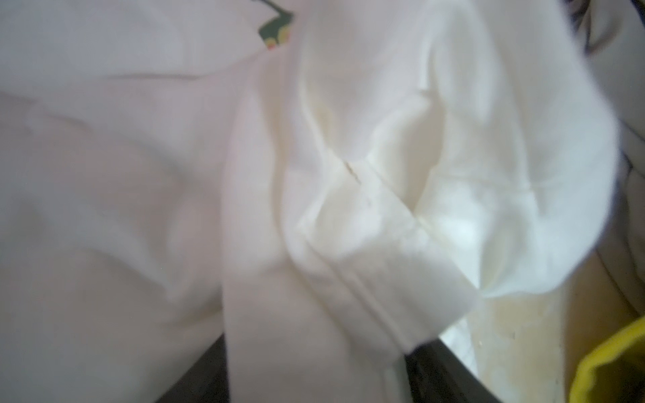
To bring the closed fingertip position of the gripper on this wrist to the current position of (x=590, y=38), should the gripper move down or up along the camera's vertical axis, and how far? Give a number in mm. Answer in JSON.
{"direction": "up", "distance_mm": 125}

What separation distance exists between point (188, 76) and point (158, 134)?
0.032 metres

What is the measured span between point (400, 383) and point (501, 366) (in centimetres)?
11.5

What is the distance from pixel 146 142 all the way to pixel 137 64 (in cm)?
3.9

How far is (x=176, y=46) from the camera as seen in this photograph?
11.6 centimetres

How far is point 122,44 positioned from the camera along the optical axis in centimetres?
11.1

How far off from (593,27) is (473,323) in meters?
0.158

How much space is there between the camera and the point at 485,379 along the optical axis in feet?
0.457

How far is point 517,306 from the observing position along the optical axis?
0.148 m

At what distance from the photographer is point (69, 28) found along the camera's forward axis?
10.9cm

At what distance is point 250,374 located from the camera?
0.067 m

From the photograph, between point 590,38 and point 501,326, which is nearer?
point 590,38

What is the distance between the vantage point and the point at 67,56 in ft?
0.352

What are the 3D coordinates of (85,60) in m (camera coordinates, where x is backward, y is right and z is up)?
(-0.108, -0.116, 0.062)

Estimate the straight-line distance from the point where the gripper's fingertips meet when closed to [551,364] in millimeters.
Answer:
166

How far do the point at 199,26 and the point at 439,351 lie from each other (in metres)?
0.171

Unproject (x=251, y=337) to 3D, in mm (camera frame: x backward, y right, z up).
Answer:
(-70, -23, -40)

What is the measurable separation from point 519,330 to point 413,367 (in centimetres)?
12.7

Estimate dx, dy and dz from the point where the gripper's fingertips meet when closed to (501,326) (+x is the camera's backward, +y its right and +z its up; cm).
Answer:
(-5.1, 11.2, -2.5)

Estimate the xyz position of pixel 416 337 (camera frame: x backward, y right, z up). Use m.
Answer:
(-0.071, 0.028, -0.040)

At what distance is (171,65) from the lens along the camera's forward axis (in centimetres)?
11.4

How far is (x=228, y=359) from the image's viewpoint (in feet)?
0.224
